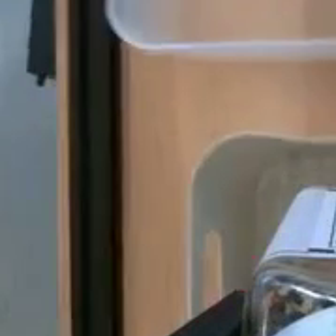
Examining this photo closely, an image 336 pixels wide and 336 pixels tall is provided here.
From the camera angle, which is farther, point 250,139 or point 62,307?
point 62,307

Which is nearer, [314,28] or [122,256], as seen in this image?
[314,28]

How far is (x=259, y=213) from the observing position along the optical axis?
30.6 centimetres

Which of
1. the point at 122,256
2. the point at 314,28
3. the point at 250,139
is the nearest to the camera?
the point at 250,139

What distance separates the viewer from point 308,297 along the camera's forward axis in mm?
79

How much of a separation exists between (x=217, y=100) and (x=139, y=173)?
0.06 m

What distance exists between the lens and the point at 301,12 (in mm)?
306

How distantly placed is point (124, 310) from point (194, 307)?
0.10 metres

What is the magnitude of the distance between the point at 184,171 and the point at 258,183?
0.04 m

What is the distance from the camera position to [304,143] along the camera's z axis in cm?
28.4

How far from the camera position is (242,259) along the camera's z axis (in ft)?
0.98

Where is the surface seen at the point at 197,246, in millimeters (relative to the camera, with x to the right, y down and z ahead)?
(13, 32, 247)

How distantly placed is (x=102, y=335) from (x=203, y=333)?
25.7cm

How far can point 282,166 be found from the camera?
0.988 ft

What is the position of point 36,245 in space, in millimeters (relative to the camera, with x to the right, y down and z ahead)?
(-258, 160, 1332)

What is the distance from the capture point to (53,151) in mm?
1319

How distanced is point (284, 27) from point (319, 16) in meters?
0.02

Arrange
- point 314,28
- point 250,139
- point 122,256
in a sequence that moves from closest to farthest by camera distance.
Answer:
point 250,139 < point 314,28 < point 122,256

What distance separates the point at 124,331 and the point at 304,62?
172 millimetres

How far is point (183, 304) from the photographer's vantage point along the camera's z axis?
0.33 metres

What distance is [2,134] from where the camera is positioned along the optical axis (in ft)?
4.47

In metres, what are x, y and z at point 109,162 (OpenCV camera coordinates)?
(-0.028, -0.003, 0.331)
